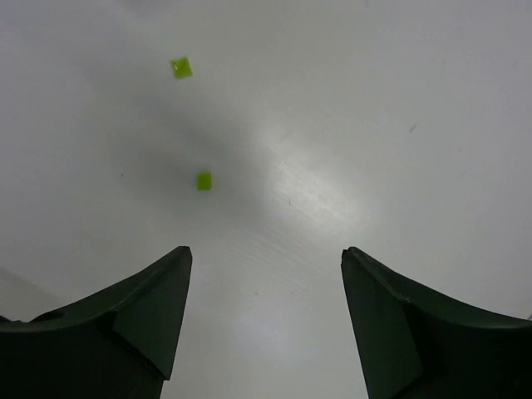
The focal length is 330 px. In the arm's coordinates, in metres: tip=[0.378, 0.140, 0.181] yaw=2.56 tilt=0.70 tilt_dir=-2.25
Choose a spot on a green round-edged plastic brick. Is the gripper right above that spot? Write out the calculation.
Green round-edged plastic brick: pixel (204, 178)
Where the gripper would land: (251, 194)
Error right in the image ≈ -0.047 m
Error up in the image ≈ 0.018 m
Image right, in the arm's axes = (cos(yaw), sin(yaw)) = (cos(2.56), sin(2.56)) = (-0.836, 0.549)
Image up, in the arm's axes = (-sin(yaw), cos(yaw)) = (-0.549, -0.836)
Move = error right × image right + error up × image up = -0.047 × (-0.836, 0.549) + 0.018 × (-0.549, -0.836) = (0.029, -0.041) m
Target = tip + move = (0.378, 0.140) + (0.029, -0.041) = (0.407, 0.099) m
Length of the move = √(0.029² + (-0.041)²) = 0.050 m
Lined up (within 0.02 m)? 0.050 ≥ 0.02, so no
